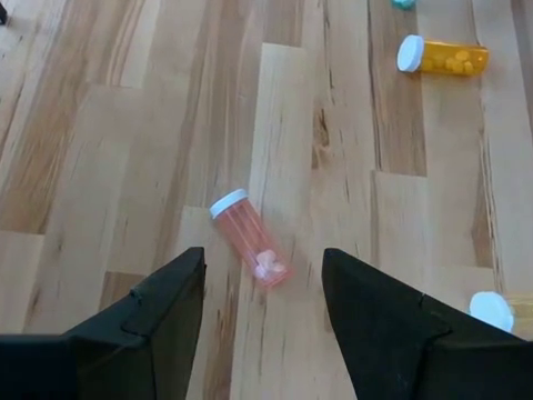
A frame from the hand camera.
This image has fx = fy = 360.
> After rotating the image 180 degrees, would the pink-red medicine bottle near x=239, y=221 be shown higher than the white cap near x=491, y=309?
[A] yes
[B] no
B
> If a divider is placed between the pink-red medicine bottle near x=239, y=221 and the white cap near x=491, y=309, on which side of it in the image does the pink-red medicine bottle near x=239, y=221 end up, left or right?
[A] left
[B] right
A
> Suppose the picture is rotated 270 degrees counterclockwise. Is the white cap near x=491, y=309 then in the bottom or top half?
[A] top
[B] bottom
B
